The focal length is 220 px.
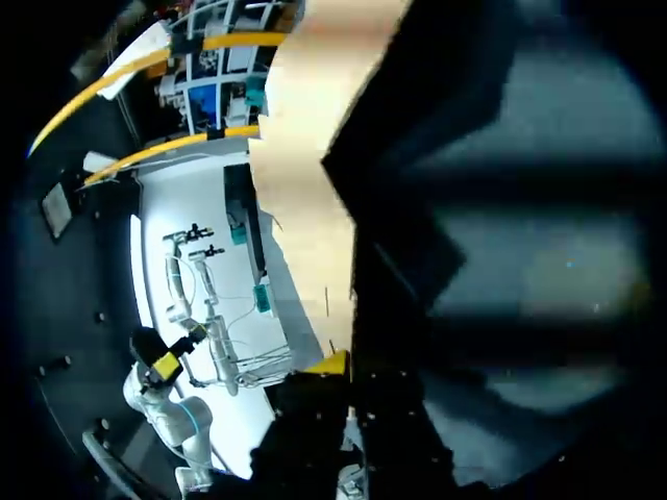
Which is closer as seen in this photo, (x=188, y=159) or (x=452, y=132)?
(x=452, y=132)

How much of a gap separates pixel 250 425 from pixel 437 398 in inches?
144.60

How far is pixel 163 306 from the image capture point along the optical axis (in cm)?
214.5

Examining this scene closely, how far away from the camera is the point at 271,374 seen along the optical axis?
4.986 feet

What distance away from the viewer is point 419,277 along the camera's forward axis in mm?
98

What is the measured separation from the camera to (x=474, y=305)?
0.07m

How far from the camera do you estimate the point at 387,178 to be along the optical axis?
102 millimetres

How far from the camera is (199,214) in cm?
255.0

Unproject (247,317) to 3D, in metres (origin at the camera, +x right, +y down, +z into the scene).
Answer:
(-1.358, 0.668, 2.659)

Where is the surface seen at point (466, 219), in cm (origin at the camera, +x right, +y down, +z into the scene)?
(4.2, -1.7, 6.9)

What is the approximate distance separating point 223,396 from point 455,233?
3.50 meters

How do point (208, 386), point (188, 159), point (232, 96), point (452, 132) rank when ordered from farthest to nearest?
point (188, 159)
point (232, 96)
point (208, 386)
point (452, 132)

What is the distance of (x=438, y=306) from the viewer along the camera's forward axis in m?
0.09

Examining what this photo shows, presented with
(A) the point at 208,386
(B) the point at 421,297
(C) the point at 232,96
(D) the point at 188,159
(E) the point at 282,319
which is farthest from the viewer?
(D) the point at 188,159

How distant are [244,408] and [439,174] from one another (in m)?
3.58

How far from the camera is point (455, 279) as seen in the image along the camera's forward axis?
0.08m

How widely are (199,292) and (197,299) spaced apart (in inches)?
3.86

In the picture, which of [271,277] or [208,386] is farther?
[208,386]

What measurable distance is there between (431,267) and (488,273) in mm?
27

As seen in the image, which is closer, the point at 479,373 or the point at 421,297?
the point at 479,373

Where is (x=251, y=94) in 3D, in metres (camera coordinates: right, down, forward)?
(-1.010, -1.803, 1.568)

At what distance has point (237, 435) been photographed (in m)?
2.30

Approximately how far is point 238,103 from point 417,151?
2.98 meters
